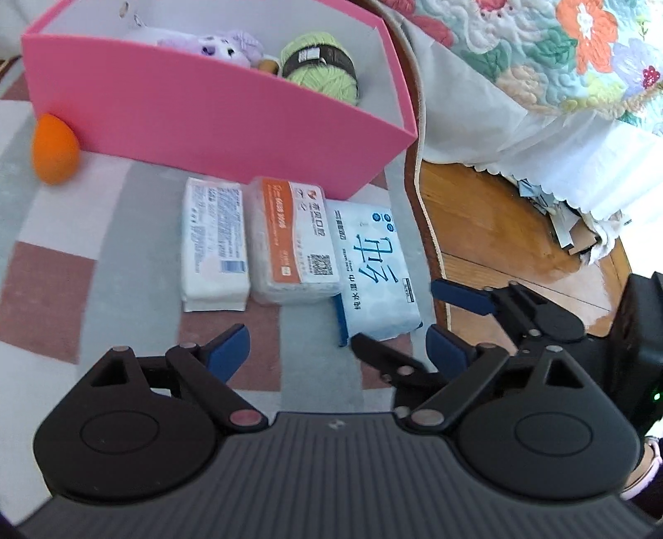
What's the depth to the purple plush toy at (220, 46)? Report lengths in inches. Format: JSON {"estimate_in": 9.2}
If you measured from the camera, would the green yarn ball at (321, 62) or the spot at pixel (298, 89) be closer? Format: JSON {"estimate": "spot at pixel (298, 89)"}
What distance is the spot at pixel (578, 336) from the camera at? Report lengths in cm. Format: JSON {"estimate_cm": 15.4}
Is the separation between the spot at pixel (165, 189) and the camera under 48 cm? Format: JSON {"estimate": true}
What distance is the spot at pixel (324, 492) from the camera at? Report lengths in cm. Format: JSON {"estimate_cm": 4.1}
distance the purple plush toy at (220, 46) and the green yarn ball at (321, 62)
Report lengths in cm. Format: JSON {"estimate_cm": 10.2}
